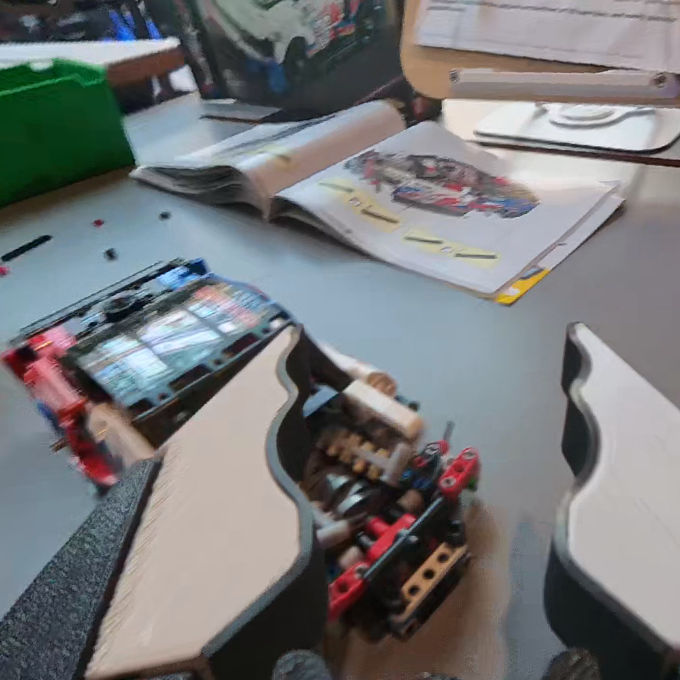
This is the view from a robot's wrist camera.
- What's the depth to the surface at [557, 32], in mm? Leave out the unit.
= 465
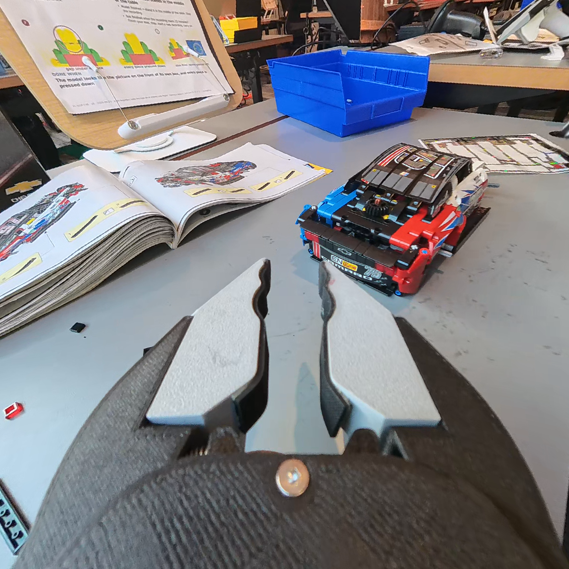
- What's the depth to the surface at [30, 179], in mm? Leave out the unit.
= 409
